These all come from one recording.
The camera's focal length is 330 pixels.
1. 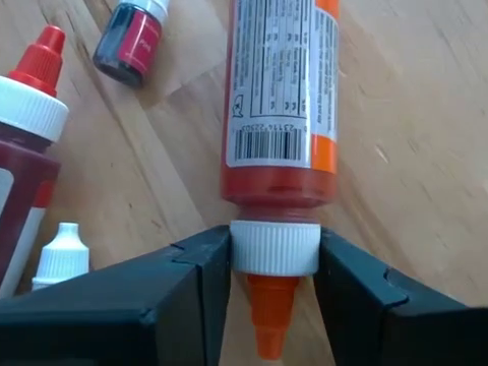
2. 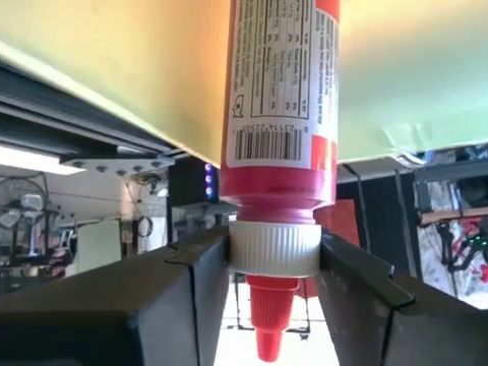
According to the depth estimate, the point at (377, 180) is 4240 mm from the camera.
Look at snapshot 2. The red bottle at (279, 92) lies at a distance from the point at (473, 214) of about 2680 mm.
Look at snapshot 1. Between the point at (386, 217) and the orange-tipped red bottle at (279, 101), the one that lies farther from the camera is the point at (386, 217).
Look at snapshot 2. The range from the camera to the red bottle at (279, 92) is 93 mm.
